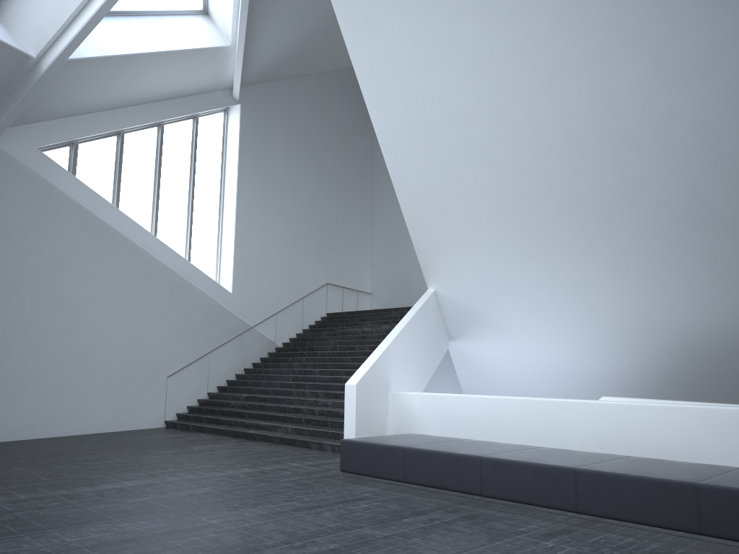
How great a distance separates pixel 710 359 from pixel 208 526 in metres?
10.5

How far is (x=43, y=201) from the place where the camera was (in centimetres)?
1370

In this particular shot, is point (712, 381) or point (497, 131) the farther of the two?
point (712, 381)

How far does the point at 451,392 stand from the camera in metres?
23.0

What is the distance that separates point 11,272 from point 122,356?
334cm

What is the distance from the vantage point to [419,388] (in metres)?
15.6

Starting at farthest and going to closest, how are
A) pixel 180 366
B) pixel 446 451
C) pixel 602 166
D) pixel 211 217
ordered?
pixel 211 217 > pixel 180 366 > pixel 602 166 > pixel 446 451

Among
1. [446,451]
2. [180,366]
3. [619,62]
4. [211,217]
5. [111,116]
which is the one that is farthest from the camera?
[211,217]

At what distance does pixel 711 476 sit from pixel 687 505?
57cm

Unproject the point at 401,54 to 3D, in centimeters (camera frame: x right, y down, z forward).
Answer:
(59, -407, 1170)

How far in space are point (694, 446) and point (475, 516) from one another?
4269 millimetres

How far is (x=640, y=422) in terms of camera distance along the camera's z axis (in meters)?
9.72

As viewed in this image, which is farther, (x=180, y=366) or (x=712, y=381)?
(x=180, y=366)

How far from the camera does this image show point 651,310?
41.2ft

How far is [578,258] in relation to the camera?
503 inches

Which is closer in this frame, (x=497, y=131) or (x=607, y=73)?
(x=607, y=73)

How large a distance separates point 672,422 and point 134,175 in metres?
13.7

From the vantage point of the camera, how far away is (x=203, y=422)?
1579 cm

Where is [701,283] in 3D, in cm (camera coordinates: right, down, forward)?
(584, 12, 1125)

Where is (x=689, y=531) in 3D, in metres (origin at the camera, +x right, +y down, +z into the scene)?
(2.82, 2.24, 5.64)

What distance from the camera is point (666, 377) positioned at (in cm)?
1383

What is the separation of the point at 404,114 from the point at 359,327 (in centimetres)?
867

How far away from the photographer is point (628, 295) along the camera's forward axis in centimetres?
1266
